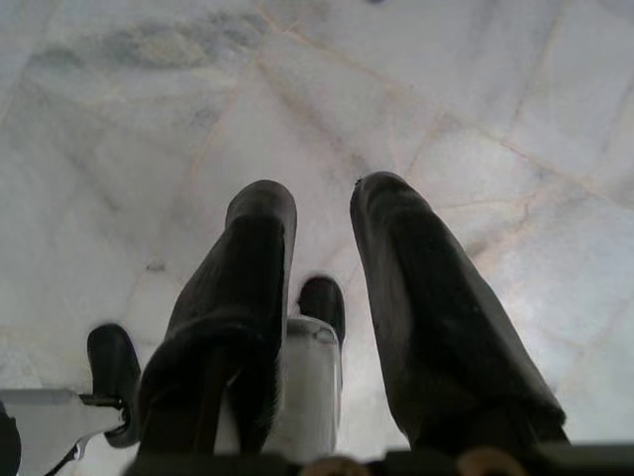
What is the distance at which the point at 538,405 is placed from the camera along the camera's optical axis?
0.074 m

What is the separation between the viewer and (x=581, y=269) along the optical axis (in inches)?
23.61

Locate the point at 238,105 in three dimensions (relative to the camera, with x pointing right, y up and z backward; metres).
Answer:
(-0.120, 0.197, -0.610)

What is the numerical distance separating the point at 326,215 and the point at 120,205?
1.065 feet

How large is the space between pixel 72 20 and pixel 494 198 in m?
0.718

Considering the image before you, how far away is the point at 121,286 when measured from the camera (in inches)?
24.40

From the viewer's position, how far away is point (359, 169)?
0.604 m

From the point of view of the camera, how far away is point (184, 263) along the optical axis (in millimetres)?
616

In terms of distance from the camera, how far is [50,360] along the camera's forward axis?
2.053 feet

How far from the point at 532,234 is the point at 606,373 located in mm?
246

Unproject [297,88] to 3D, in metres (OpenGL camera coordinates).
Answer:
(-0.027, 0.221, -0.606)

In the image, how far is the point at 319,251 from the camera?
0.608 m

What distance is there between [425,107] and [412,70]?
0.194 ft

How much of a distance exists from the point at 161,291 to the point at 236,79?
34.9cm

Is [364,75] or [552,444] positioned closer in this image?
[552,444]

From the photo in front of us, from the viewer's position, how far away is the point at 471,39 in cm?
59.3

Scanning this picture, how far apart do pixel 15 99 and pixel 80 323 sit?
0.372 metres

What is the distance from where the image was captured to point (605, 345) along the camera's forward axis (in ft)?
1.977

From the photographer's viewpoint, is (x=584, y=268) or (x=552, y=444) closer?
(x=552, y=444)

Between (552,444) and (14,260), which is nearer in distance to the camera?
(552,444)

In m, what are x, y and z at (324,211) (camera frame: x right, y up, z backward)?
(0.014, 0.032, -0.607)
